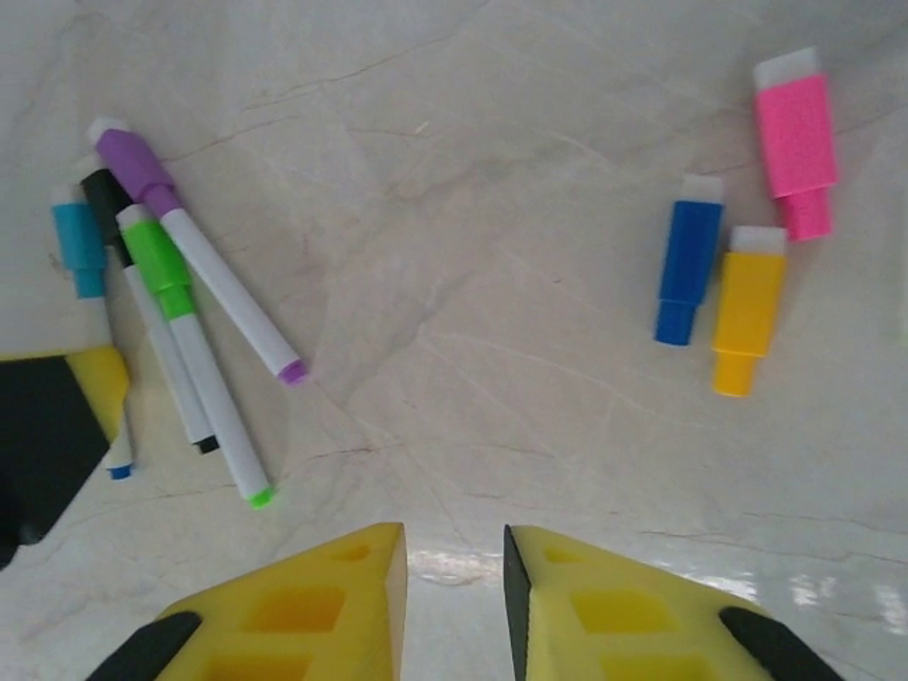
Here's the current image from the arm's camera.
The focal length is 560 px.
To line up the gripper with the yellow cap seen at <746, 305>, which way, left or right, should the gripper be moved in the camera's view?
right
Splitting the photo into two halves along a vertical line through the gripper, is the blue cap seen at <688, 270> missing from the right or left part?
left
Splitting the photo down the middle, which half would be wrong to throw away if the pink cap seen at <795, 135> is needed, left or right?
right
